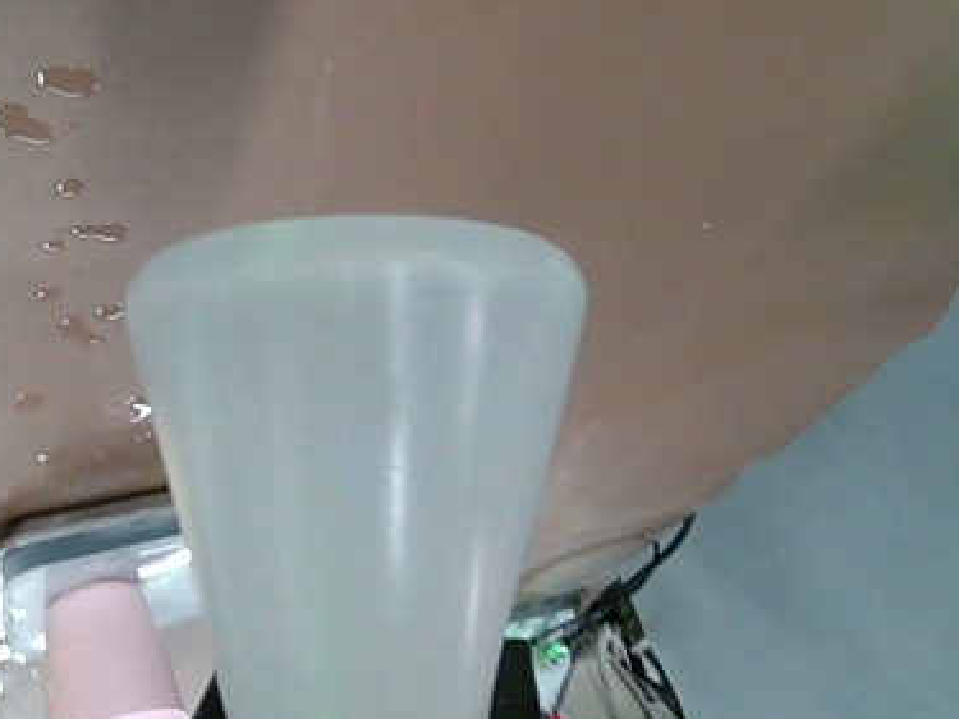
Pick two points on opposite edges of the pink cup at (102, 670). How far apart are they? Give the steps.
Actual span ≈ 6.1 cm
Edges: (50, 686), (162, 653)
Span in the image = √((162 − 50)² + (686 − 653)²) = 117 px
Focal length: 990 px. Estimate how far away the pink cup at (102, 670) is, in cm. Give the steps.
Depth = focal length × actual span ÷ span in the image = 990 × 6.1 ÷ 117 = 51.6 cm
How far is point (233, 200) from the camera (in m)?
0.399
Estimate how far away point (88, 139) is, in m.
0.344
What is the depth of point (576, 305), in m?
0.133
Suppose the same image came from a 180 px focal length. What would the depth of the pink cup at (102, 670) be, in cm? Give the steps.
Depth = focal length × actual span ÷ span in the image = 180 × 6.1 ÷ 117 = 9.4 cm
